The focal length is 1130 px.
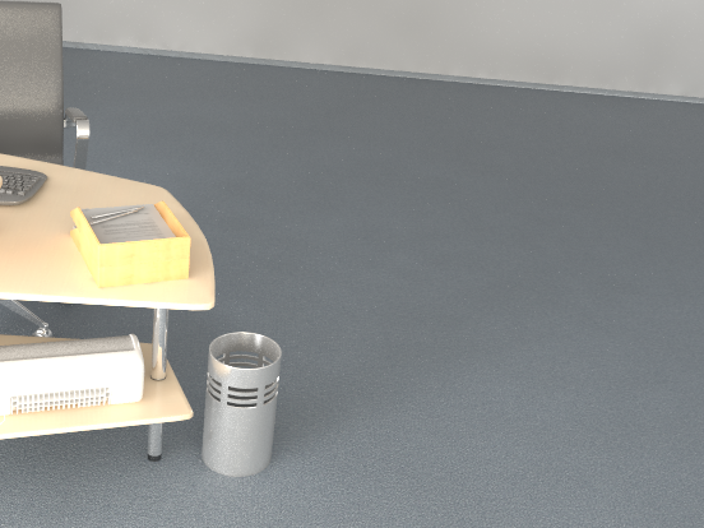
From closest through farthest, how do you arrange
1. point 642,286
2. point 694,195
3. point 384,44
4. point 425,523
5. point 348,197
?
point 425,523 → point 642,286 → point 348,197 → point 694,195 → point 384,44

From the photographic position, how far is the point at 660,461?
365 cm

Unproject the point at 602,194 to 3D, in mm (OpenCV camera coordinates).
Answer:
(1276, -354, 5732)

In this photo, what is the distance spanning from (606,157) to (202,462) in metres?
3.62

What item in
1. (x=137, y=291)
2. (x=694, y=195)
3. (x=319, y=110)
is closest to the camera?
(x=137, y=291)

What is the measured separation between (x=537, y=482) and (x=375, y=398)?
62cm

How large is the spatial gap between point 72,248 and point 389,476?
1185 millimetres

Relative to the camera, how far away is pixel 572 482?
3.49m

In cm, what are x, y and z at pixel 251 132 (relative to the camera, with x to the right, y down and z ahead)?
(-53, -70, 599)

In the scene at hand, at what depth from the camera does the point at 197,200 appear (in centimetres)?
510

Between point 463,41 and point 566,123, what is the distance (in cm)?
93

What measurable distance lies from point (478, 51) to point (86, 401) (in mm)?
4762

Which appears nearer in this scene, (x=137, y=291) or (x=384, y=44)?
(x=137, y=291)

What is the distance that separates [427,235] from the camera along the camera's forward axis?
16.5 feet

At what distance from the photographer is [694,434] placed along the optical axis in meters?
3.81

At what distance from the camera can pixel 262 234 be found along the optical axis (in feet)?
15.9

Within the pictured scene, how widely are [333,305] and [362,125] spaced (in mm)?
2148

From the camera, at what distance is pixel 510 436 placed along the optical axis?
368 centimetres

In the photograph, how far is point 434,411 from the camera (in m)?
3.76

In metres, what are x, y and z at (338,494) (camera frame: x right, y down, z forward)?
(-0.04, 0.67, 3.31)

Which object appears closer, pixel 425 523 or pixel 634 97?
pixel 425 523

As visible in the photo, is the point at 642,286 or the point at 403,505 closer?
the point at 403,505

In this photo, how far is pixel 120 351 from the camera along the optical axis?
3.06 meters
